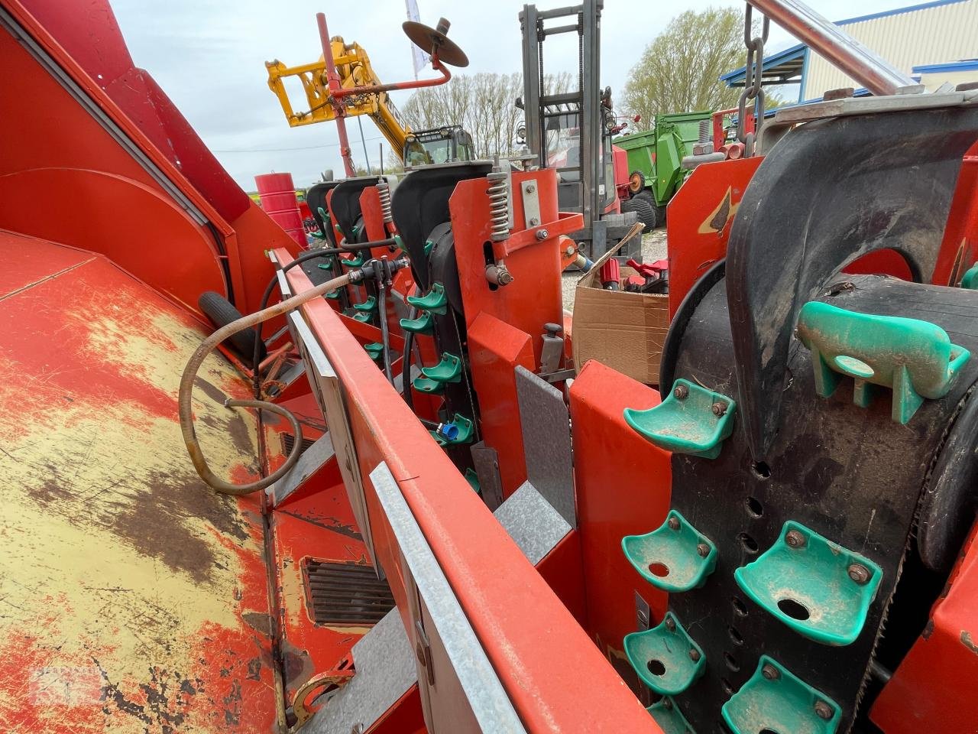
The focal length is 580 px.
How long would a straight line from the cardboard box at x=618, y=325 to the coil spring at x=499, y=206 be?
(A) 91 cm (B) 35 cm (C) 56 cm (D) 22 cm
B
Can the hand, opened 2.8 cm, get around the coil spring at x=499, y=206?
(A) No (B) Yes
A
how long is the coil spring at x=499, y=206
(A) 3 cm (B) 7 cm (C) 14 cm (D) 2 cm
C
